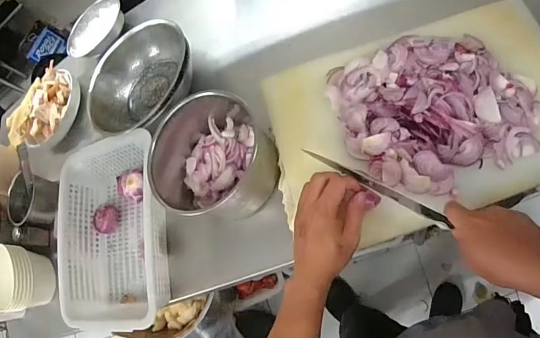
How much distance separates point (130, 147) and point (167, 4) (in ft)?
1.406

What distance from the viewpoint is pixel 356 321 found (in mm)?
819

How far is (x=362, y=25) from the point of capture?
639 millimetres

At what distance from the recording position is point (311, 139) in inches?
22.06

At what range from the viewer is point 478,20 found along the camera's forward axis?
0.519 metres

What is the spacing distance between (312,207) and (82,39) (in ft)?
2.579

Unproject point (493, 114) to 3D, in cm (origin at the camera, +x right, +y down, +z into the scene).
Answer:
(29.3, -8.1, 44.8)

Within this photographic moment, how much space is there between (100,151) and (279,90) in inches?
13.99

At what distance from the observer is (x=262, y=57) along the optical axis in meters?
0.702

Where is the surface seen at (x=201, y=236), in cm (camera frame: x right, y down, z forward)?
(-12.0, 11.4, 65.2)

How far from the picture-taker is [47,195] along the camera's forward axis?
786mm

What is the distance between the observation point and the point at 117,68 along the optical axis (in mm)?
726

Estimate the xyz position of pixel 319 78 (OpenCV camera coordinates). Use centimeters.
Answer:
(7.2, -14.1, 58.1)

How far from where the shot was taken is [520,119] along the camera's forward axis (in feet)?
1.442

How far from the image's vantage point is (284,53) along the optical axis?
2.248 ft

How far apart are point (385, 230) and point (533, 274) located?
238 mm
